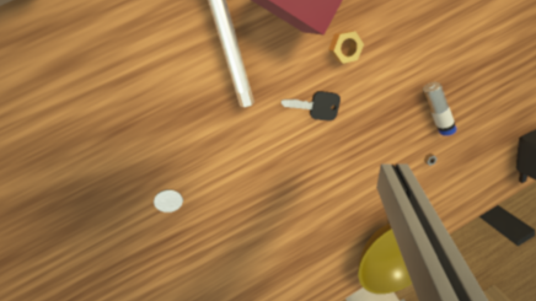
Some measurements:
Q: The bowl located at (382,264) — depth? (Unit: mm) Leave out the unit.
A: 273
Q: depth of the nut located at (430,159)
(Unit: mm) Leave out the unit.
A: 244
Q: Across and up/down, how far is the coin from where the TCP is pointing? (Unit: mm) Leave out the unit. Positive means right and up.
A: (-137, -59)
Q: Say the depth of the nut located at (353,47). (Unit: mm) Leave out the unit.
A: 177
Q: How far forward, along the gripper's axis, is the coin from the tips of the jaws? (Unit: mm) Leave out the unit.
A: 42
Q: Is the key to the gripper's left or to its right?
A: left
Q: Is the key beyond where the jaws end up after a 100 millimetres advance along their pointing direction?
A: No
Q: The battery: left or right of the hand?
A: right
